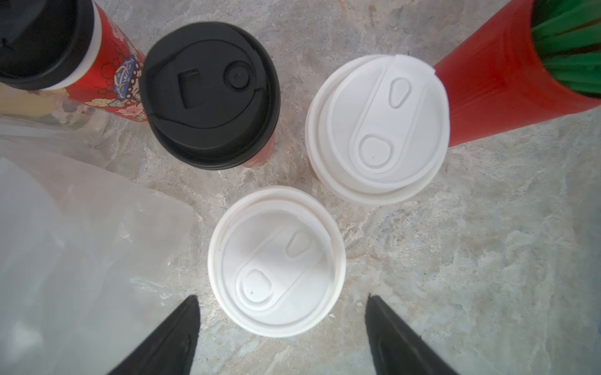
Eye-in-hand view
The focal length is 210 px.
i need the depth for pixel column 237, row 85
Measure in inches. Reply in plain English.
Measured from the camera, pixel column 237, row 85 is 5.2 inches away.
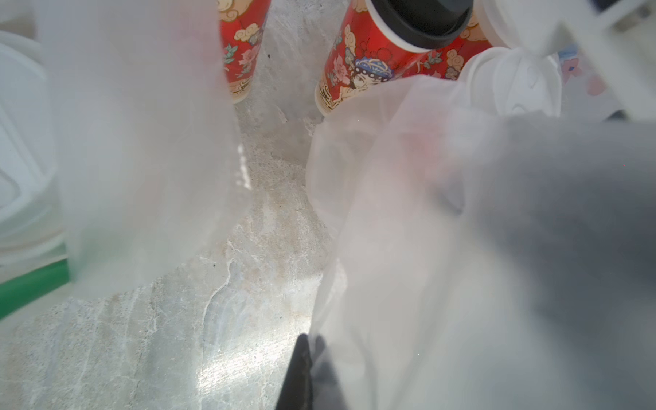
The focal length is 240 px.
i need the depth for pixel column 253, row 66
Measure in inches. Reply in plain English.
Measured from the camera, pixel column 253, row 66 is 9.3 inches away.
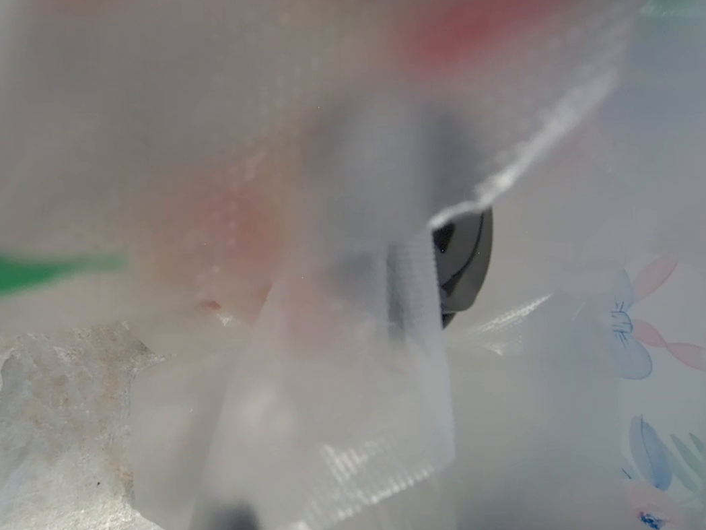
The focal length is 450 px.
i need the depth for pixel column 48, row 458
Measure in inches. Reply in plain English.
Measured from the camera, pixel column 48, row 458 is 8.1 inches away.
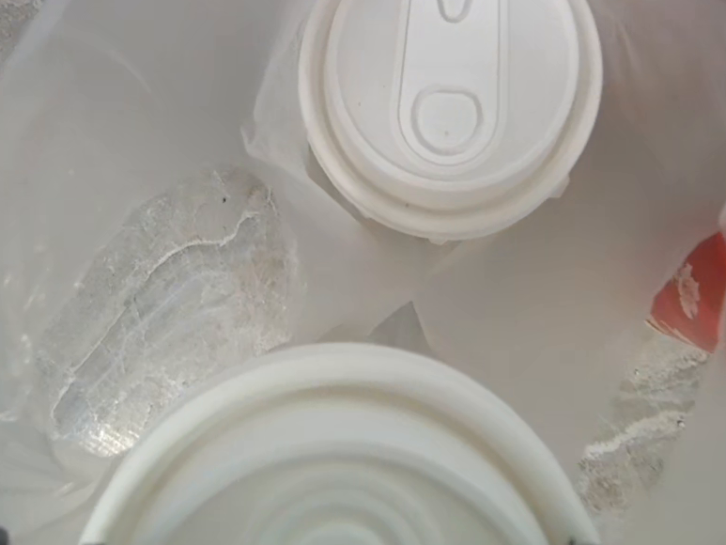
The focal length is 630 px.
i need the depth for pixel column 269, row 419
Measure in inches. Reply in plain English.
Measured from the camera, pixel column 269, row 419 is 3.6 inches away.
